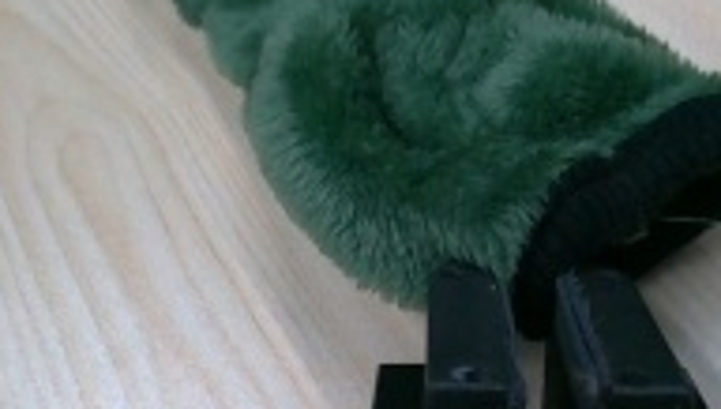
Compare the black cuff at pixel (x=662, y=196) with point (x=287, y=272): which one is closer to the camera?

the black cuff at pixel (x=662, y=196)

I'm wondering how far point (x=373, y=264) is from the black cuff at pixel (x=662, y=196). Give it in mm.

35 millimeters

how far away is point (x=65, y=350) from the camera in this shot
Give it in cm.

14.6 centimeters

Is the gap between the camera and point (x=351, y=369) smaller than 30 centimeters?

yes

